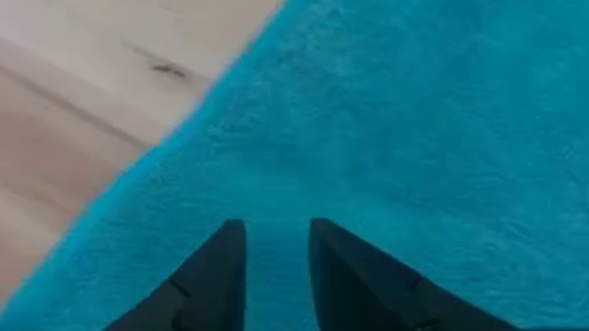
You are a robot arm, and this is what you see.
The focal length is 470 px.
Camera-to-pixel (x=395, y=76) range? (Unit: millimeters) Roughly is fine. 141
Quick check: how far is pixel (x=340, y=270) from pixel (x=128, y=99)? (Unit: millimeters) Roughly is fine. 85
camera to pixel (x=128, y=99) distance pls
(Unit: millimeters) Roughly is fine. 137
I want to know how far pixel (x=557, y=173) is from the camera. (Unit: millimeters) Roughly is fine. 137
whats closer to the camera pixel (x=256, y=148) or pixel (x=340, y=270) pixel (x=340, y=270)
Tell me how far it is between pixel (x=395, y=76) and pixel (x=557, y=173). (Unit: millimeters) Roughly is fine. 50
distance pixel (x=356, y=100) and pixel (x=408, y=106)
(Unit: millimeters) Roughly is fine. 15
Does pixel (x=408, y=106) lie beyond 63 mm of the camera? Yes
